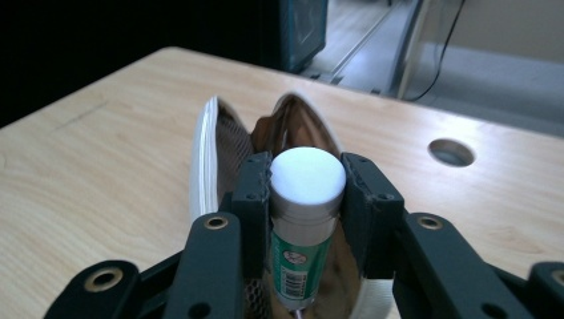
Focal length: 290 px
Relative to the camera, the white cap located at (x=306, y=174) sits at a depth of 0.093 meters.
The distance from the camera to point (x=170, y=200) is 0.301 meters.
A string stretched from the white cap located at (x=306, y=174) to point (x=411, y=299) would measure 0.044 meters.
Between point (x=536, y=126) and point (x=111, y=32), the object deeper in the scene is point (x=536, y=126).
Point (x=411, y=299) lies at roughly 0.067 meters from the camera.
